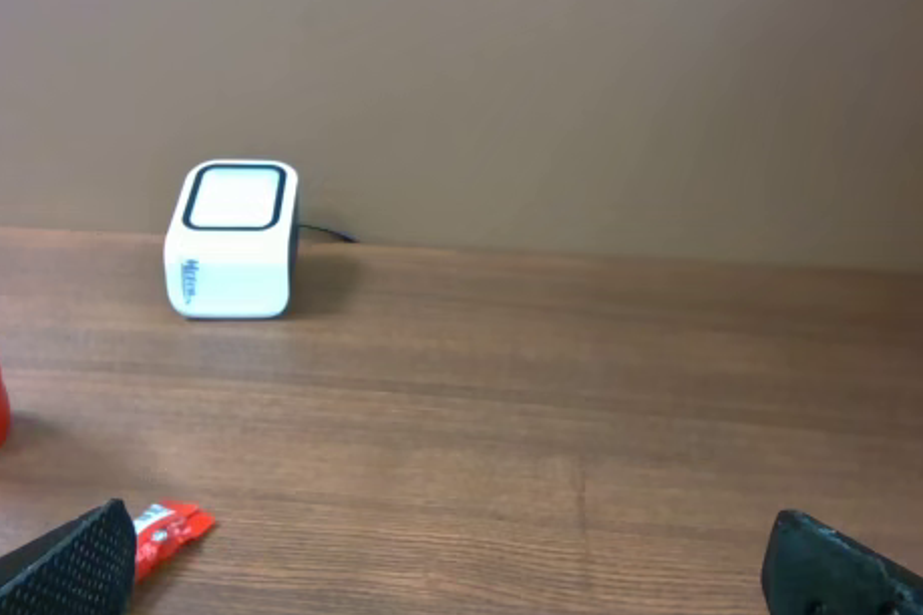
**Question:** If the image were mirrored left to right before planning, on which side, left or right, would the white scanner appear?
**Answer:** Right.

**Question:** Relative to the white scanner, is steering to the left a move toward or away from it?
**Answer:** Toward.

